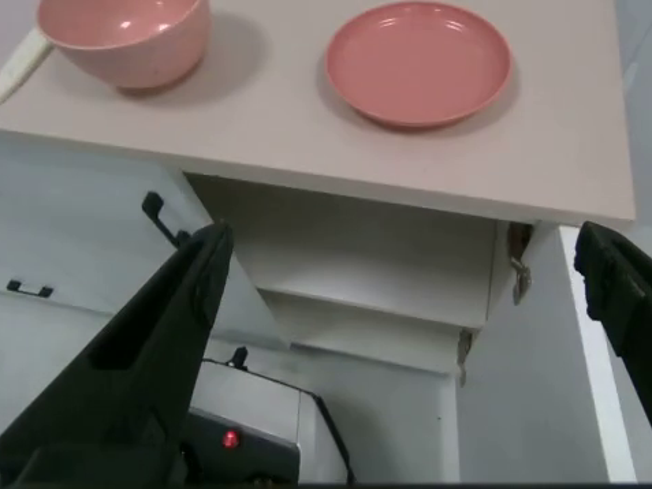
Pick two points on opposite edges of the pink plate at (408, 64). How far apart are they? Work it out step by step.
Real span ≈ 16.6 cm
Edges: (326, 64), (510, 64)
Apparent span = 510 - 326 = 184 px
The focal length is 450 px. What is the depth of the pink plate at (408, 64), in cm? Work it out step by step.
Depth = focal length · real span / apparent span = 450 · 16.6 / 184 = 40.6 cm
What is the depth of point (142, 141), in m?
0.395
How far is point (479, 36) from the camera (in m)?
0.420
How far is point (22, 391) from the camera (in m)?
1.078
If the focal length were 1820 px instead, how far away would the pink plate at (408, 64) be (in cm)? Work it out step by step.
Depth = focal length · real span / apparent span = 1820 · 16.6 / 184 = 164.2 cm
